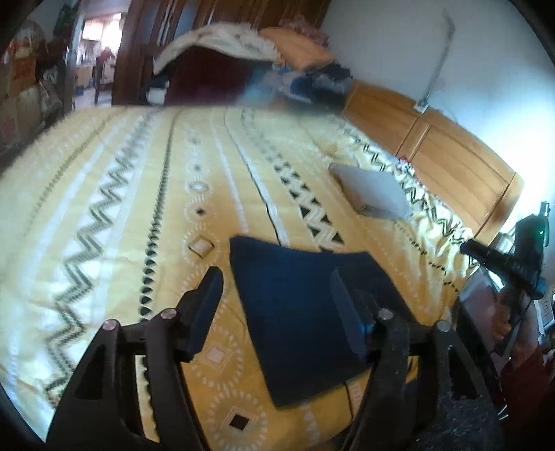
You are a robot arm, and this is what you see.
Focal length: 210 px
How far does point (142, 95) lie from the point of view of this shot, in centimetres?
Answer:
120.1 centimetres
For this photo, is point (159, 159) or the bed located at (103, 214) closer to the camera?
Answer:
The bed located at (103, 214)
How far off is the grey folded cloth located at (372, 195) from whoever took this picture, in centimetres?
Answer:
69.7 centimetres
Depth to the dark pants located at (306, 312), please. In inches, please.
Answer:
11.8 inches
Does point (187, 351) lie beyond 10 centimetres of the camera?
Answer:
No
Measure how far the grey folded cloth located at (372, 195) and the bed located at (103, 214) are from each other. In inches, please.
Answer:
31.1 inches
